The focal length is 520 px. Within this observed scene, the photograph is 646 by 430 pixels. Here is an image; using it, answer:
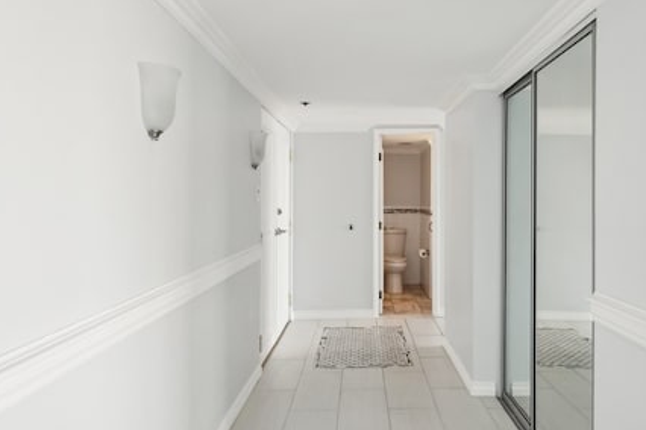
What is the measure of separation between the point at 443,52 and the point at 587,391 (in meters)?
2.00

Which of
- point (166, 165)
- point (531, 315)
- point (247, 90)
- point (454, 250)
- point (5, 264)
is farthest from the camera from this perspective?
point (454, 250)

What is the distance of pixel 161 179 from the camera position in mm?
2160

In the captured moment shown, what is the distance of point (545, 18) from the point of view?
7.83 feet

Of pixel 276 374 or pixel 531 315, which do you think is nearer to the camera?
pixel 531 315

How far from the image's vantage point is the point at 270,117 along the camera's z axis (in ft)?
15.9

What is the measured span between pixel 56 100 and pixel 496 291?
122 inches

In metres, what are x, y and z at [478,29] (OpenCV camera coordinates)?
(0.81, -0.97, 2.61)

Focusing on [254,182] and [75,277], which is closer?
[75,277]

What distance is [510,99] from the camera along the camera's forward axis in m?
3.53

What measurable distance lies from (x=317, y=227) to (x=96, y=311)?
178 inches

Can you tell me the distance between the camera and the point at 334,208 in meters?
6.09

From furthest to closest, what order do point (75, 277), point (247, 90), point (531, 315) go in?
1. point (247, 90)
2. point (531, 315)
3. point (75, 277)

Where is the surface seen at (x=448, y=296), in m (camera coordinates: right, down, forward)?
(1.17, 0.75, 4.76)

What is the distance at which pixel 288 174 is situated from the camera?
5.94 meters

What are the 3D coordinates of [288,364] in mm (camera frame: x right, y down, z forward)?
(-282, 1273, 4489)

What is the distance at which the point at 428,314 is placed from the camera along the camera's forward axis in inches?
246

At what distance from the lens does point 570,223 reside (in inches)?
98.6

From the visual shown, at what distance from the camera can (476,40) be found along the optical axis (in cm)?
279

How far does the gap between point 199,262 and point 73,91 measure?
1.30m

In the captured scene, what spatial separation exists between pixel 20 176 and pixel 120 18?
758 mm

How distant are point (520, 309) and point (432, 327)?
235cm

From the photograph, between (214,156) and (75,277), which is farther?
(214,156)
